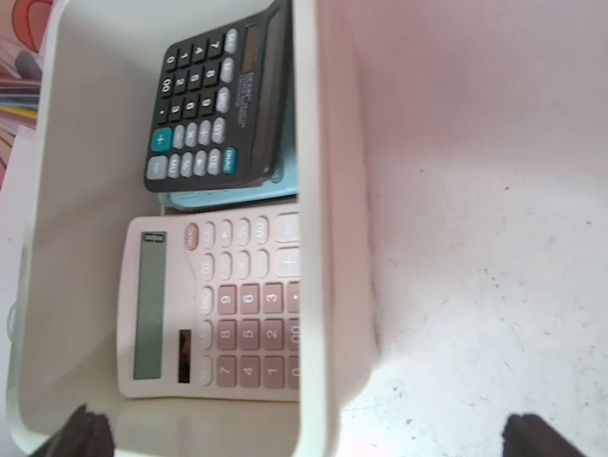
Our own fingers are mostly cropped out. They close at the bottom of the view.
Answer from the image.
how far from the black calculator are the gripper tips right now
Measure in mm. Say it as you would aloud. two hundred forty-one millimetres
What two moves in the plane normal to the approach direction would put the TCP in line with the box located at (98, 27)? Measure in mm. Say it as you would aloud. one hundred seventy-four millimetres to the left / sixty-two millimetres up
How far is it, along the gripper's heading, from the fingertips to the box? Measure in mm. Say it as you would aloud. two hundred eighty-four millimetres
